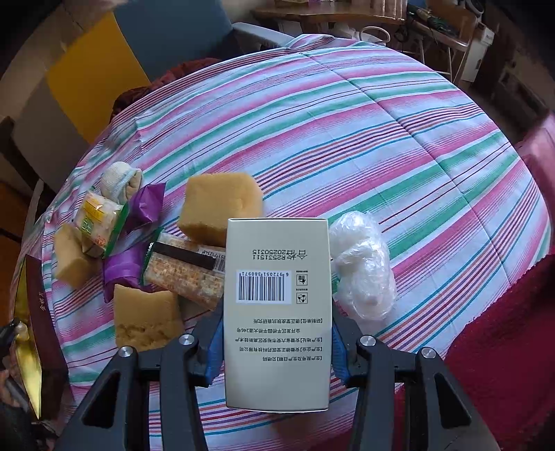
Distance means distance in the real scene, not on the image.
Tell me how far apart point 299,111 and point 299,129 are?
0.114 feet

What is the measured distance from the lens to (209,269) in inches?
6.08

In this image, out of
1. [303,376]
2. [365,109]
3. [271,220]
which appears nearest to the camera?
[303,376]

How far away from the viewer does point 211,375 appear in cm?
6.7

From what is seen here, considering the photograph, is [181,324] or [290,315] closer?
[290,315]

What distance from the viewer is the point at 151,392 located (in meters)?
0.145

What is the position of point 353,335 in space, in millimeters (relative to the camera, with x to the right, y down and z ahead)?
(33, 40, 82)

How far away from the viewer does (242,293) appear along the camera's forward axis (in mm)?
98

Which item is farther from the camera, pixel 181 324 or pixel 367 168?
pixel 367 168

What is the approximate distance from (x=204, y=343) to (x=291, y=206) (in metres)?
0.139

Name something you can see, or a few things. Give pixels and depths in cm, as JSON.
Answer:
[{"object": "beige box", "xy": [276, 312], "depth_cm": 9.5}]

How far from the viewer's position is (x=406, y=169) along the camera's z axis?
0.180 m

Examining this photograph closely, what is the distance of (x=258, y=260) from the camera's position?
0.335 feet

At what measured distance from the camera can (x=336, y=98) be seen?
0.229 m

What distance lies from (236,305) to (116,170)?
0.801ft

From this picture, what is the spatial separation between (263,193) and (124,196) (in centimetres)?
16.9

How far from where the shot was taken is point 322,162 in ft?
0.647

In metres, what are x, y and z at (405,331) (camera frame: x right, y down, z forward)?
(0.101, 0.069, 0.134)
